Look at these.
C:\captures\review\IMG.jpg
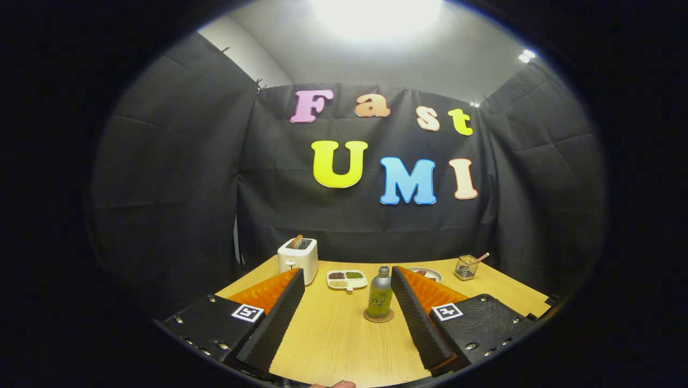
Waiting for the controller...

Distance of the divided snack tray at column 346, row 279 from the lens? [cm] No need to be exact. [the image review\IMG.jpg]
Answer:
63 centimeters
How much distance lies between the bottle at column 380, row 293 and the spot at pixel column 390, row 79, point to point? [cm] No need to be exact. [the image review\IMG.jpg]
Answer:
220 centimeters
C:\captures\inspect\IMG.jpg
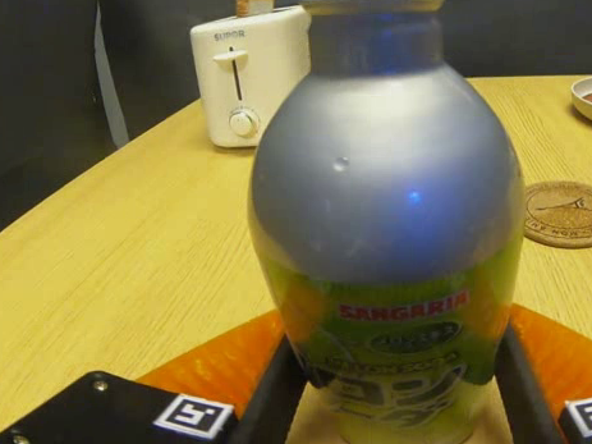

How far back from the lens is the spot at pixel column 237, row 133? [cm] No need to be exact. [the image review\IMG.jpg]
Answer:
89 centimeters
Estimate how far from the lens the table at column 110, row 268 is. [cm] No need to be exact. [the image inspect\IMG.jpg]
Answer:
32 centimeters
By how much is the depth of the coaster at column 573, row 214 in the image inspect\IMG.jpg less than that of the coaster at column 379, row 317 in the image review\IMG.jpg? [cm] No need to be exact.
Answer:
13 centimeters
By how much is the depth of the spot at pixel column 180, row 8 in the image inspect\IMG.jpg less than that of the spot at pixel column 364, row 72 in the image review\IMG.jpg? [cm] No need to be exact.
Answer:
82 centimeters
